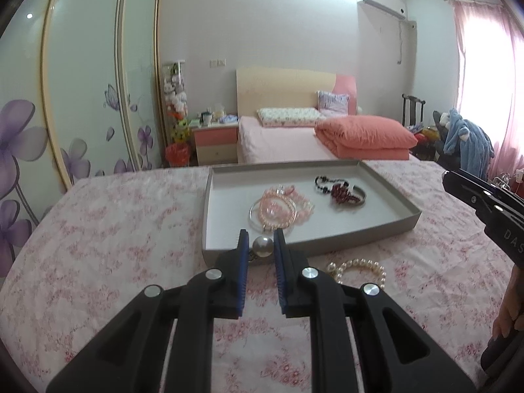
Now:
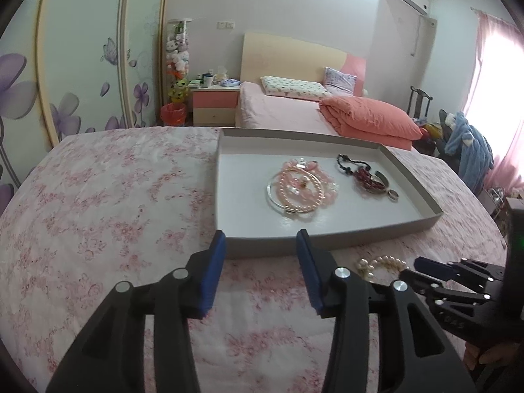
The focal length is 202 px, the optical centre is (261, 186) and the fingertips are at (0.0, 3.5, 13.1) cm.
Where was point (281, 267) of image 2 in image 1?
[258, 273]
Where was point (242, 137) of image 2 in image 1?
[230, 173]
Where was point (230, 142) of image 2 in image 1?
[220, 178]
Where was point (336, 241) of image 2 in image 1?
[307, 248]
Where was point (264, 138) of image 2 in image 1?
[249, 171]
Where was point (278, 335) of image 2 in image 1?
[253, 326]
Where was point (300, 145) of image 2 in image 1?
[281, 173]
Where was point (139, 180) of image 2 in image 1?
[146, 214]
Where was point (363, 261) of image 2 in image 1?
[332, 264]
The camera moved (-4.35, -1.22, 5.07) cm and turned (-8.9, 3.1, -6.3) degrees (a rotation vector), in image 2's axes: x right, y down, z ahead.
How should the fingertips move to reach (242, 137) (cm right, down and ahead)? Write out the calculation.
In image 1: (230, 173)
Lens distortion: small
With the camera's turn undone = (230, 173) rotated by (8.9, -3.1, 6.3) degrees = (221, 137)
Shift in x = 221 - 242 = -21 px
Pixels from centre = 221 - 261 = -40 px
Depth = (focal length * move right - pixels from centre * move ahead) / shift = (202 * (-4.35) - (-40) * 5.07) / (-21) = (-878.7 - (-202.8)) / (-21) = -675.9 / (-21) = 32.2 cm
Right of the camera: about -3.2 cm
Down from the camera: about -7.9 cm
From the fingertips = (right, down, depth) - fingertips = (-3.2, -7.9, 32.2) - (0.0, 3.5, 13.1) = (-3.2, -11.4, 19.1) cm
Would closing now pinch that exact spot? no
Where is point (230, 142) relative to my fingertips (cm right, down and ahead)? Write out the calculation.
In image 1: (220, 178)
Lens distortion: small
With the camera's turn undone = (220, 178) rotated by (8.9, -3.1, 6.3) degrees = (210, 141)
Shift in x = 210 - 230 = -20 px
Pixels from centre = 210 - 261 = -51 px
Depth = (focal length * move right - pixels from centre * move ahead) / shift = (202 * (-4.35) - (-51) * 5.07) / (-20) = (-878.7 - (-258.57)) / (-20) = -620.13 / (-20) = 31.0 cm
Right of the camera: about -4.8 cm
Down from the camera: about -6.9 cm
From the fingertips = (right, down, depth) - fingertips = (-4.8, -6.9, 31.0) - (0.0, 3.5, 13.1) = (-4.8, -10.4, 17.9) cm
Would closing now pinch that exact spot? no
